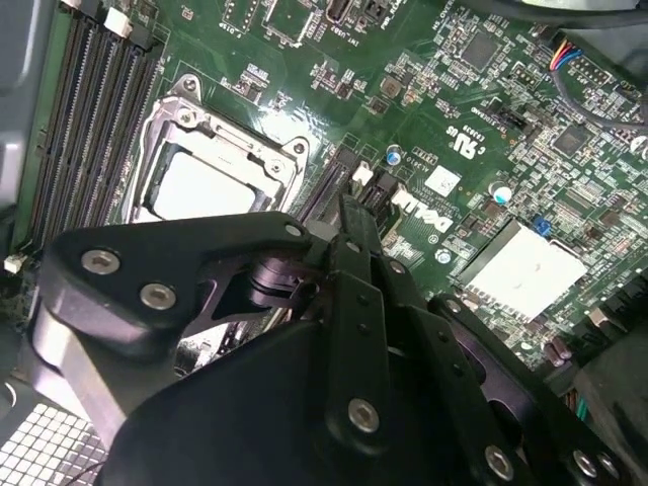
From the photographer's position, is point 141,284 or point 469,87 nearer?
point 141,284

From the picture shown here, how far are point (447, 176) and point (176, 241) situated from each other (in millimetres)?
141

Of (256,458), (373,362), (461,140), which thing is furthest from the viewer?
(461,140)

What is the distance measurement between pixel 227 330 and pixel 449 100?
18.0 cm

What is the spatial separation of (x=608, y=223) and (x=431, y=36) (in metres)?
0.125

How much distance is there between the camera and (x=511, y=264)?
0.658 ft

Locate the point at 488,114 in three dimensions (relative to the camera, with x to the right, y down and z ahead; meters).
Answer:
(0.073, -0.055, 0.175)

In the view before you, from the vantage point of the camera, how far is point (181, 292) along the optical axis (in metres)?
0.076

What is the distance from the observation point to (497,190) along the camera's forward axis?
183 mm

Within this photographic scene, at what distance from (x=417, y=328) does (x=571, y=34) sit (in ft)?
0.464

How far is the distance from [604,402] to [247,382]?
200mm

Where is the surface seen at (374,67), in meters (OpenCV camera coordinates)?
(0.022, -0.073, 0.170)

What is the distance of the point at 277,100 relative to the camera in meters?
0.180

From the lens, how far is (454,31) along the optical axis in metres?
0.161

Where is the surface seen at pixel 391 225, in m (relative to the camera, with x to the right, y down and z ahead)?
(0.030, -0.006, 0.172)

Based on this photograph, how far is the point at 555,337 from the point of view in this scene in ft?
0.758

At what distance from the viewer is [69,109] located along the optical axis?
0.187m

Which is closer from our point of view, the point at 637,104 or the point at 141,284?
the point at 141,284

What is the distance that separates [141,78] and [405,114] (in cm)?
11.8

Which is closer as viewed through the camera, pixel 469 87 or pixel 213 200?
pixel 469 87

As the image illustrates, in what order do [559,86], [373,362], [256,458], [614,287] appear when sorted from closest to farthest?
1. [256,458]
2. [373,362]
3. [559,86]
4. [614,287]

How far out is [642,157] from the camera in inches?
7.04

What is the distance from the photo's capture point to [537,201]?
0.193 m
